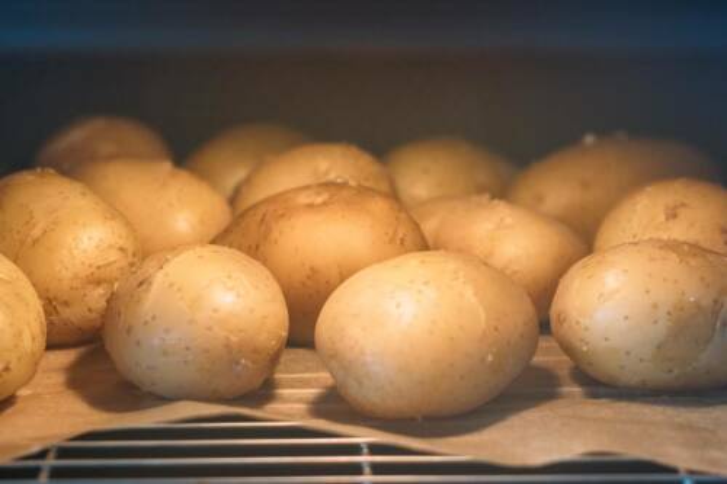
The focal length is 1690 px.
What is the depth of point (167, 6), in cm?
71.0
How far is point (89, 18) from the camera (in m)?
0.705
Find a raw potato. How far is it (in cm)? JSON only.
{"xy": [426, 336], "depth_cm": 53.9}
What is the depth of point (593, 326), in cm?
56.8
